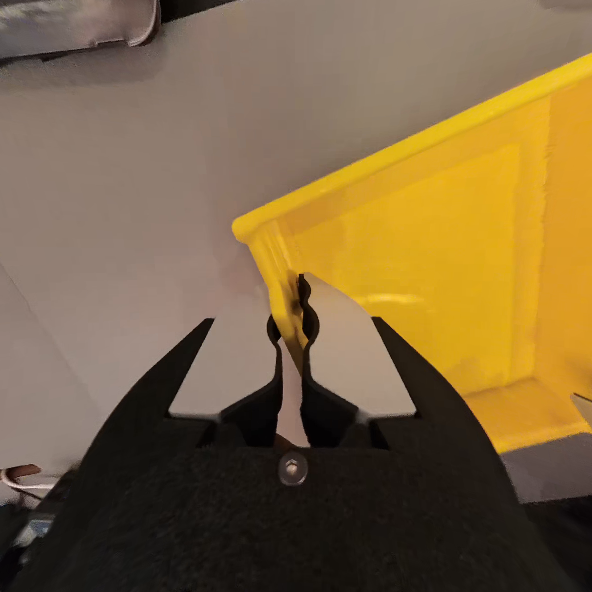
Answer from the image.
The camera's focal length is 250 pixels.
When the yellow plastic box at pixel (432, 272) and the point at (6, 443) are compared by camera distance, the farther is the point at (6, 443).
In the real scene, the point at (40, 538) and the grey tabletop at pixel (128, 176) are separated by 50.4 cm, point to point.
The point at (40, 538) sits 34.2 cm from the camera.
Between the point at (516, 82) and the point at (56, 437), the nearer to the camera turns out to be the point at (516, 82).
The front-to-back separation from the point at (552, 43) back to the point at (538, 521) is 22.2 cm.
